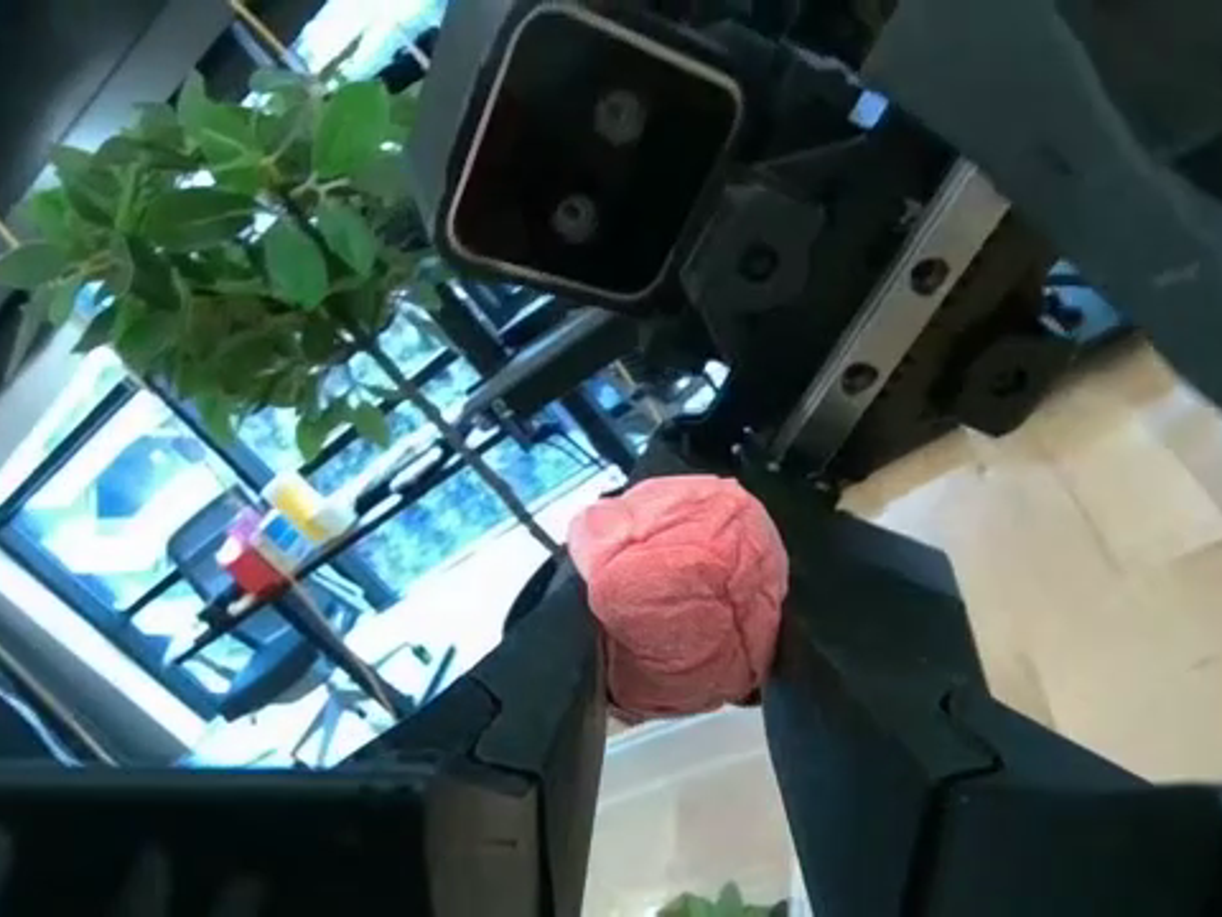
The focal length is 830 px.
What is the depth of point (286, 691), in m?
2.901
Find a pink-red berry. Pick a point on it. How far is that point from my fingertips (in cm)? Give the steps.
Where the fingertips would meet: pixel (687, 611), depth ≈ 11.0 cm
Pink-red berry: pixel (678, 589), depth ≈ 9.9 cm
Forward = object depth - fingertip depth = 9.9 - 11.0 = -1.1 cm
Right of the fingertips ≈ -0.2 cm
Down from the fingertips ≈ -0.4 cm
Straight-line distance = sqrt(forward^2 + right^2 + down^2) = sqrt((-1.1)^2 + (-0.2)^2 + (-0.4)^2) = 1.2 cm
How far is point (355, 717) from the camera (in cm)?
309.3
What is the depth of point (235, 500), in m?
3.076
